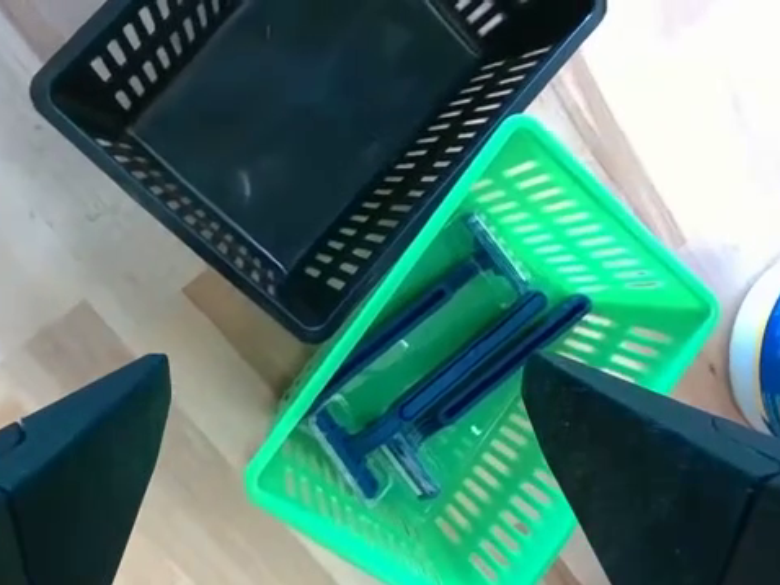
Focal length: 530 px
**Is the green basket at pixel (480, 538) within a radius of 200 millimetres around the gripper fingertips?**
Yes

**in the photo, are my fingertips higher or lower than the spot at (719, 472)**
In the photo, the fingertips appear higher than the spot at (719, 472).

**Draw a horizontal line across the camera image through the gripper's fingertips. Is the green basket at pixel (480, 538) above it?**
No.

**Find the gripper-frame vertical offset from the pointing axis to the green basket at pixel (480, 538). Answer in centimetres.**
You'd move 11.0 centimetres down.

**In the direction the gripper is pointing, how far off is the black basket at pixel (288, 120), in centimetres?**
12.5 centimetres along the approach axis.

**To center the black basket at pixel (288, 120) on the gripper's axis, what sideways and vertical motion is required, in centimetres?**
Move the gripper 2.1 centimetres left and 4.7 centimetres up.

